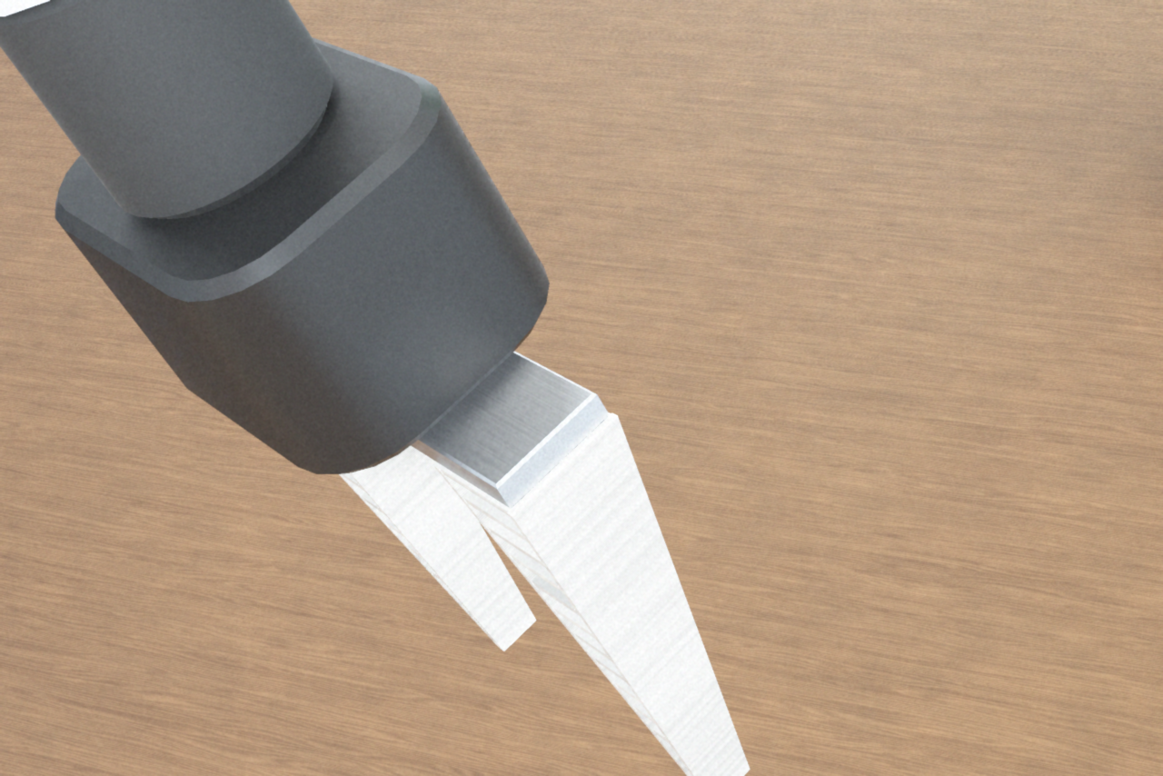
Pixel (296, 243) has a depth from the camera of 333 mm.
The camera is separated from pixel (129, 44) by 327 mm.
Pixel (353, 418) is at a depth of 351 mm.
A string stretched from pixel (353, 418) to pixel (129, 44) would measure 72 mm.
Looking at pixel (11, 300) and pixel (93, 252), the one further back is pixel (11, 300).
